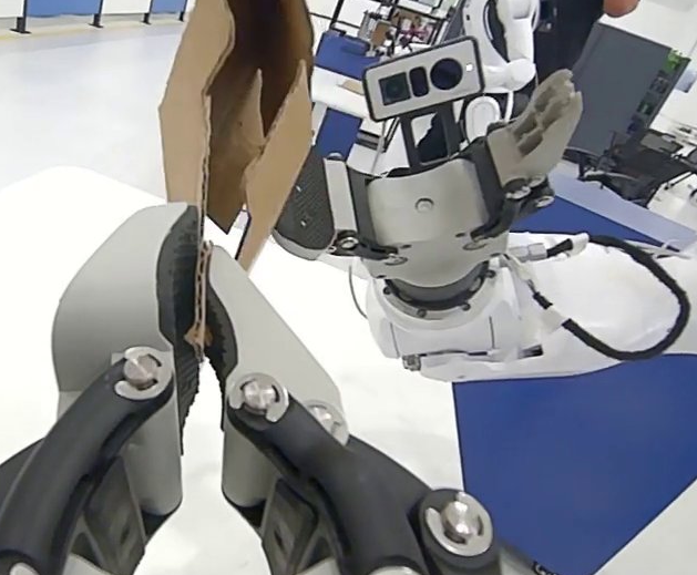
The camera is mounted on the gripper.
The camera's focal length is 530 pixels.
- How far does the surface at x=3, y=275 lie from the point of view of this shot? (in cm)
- The surface at x=3, y=275 sits about 47 cm away.
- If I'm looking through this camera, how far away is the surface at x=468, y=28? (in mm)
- The depth is 2321 mm.
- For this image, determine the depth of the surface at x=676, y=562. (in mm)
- The surface at x=676, y=562 sits about 1657 mm away.
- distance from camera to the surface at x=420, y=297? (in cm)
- 34 cm, roughly.
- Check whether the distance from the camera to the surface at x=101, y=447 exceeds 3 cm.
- yes
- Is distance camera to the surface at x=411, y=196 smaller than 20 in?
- yes
